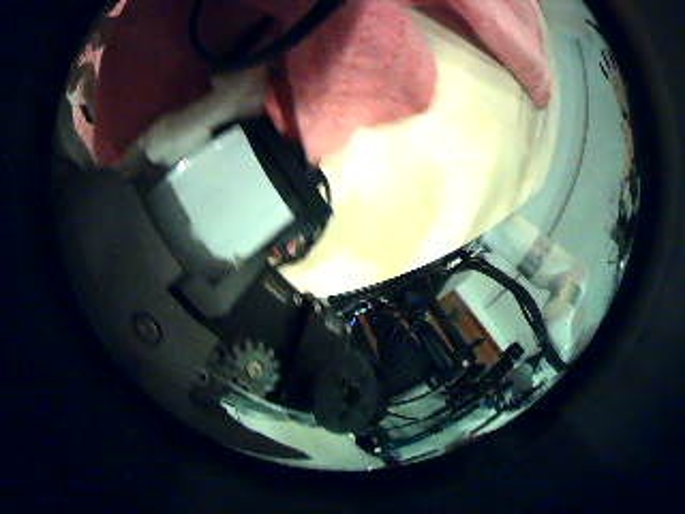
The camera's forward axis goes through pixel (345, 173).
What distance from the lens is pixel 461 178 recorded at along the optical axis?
115mm

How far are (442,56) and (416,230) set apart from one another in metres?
0.125

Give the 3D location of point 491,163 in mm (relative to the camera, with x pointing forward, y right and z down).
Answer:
(123, 143, -10)

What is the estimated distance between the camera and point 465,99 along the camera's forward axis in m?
0.086

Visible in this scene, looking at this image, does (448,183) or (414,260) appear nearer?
(448,183)

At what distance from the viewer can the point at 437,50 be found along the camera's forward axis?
6.9 centimetres

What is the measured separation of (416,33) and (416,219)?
0.122 metres

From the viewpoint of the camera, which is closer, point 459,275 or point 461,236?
point 461,236

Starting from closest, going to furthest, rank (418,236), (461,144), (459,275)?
(461,144), (418,236), (459,275)

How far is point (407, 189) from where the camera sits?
0.101 m

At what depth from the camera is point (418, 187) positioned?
0.103m

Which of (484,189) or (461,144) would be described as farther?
(484,189)

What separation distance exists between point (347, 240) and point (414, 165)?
65 millimetres

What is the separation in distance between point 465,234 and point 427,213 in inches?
4.11

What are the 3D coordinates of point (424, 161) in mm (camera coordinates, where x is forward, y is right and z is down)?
(96, 50, -8)

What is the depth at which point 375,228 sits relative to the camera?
0.350 ft

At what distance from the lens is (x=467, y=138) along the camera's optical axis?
0.100 m

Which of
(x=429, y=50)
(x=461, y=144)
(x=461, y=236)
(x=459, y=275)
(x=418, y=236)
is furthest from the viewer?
(x=459, y=275)

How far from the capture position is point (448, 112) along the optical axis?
87 millimetres

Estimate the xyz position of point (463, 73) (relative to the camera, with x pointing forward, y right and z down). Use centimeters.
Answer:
(7.9, 7.7, -6.5)

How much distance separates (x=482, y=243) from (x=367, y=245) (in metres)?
0.343

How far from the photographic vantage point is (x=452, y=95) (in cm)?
8.3

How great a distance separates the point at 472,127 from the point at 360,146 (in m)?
0.090
